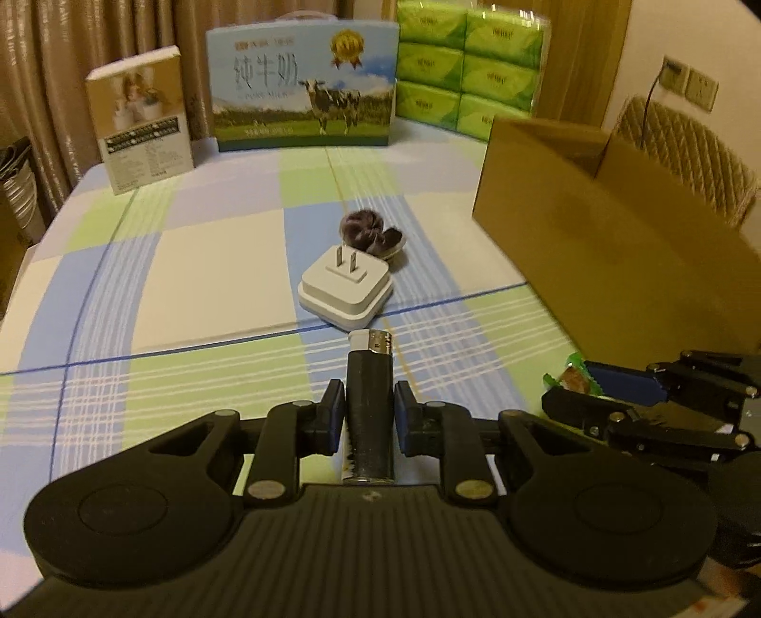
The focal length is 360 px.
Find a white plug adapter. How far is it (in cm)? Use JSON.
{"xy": [347, 286], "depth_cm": 26.6}
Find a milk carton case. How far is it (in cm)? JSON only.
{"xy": [310, 82], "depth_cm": 42.5}
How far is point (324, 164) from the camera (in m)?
0.464
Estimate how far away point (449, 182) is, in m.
0.452
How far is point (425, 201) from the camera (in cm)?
41.1
